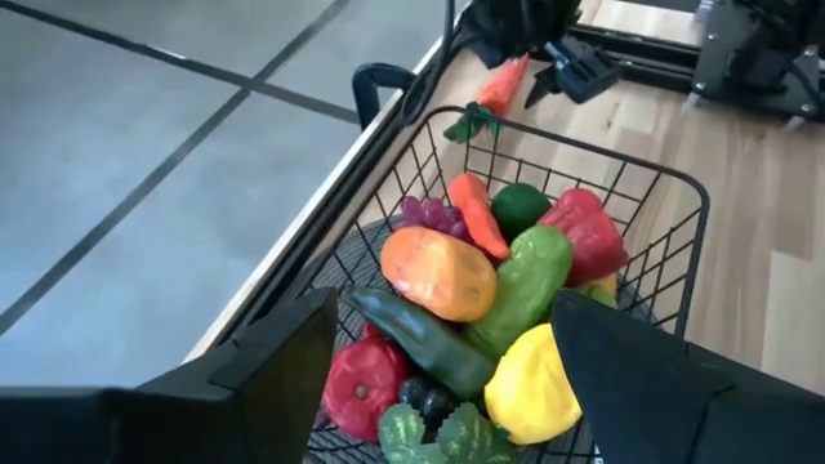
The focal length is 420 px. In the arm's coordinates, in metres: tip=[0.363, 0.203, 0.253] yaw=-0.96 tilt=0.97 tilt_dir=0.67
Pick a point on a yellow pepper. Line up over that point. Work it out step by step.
Yellow pepper: at (534, 407)
Spot straight below the gripper: (459, 411)
Offset right in the image ~ 0.037 m
Offset up in the image ~ 0.001 m
Image right, in the arm's axes = (cos(yaw), sin(yaw)) = (cos(-0.96), sin(-0.96)) = (0.574, -0.819)
Image up, in the arm's axes = (-sin(yaw), cos(yaw)) = (0.819, 0.574)
Move = offset right * image right + offset up * image up = 0.037 * (0.574, -0.819) + 0.001 * (0.819, 0.574) = (0.022, -0.030) m
New position = tip + move = (0.363, 0.203) + (0.022, -0.030) = (0.385, 0.173) m
Distance to move = sqrt(0.022**2 + (-0.030)**2) = 0.037 m
Lined up to begin with (within 0.02 m)? 0.037 >= 0.02, so no
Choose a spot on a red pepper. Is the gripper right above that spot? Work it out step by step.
Red pepper: at (368, 371)
Spot straight below the gripper: (459, 411)
Offset right in the image ~ -0.058 m
Offset up in the image ~ 0.037 m
Image right, in the arm's axes = (cos(yaw), sin(yaw)) = (cos(-0.96), sin(-0.96)) = (0.574, -0.819)
Image up, in the arm's axes = (-sin(yaw), cos(yaw)) = (0.819, 0.574)
Move = offset right * image right + offset up * image up = -0.058 * (0.574, -0.819) + 0.037 * (0.819, 0.574) = (-0.003, 0.069) m
New position = tip + move = (0.363, 0.203) + (-0.003, 0.069) = (0.360, 0.272) m
Distance to move = sqrt((-0.003)**2 + 0.069**2) = 0.069 m
Lined up (within 0.02 m)? 0.069 >= 0.02, so no
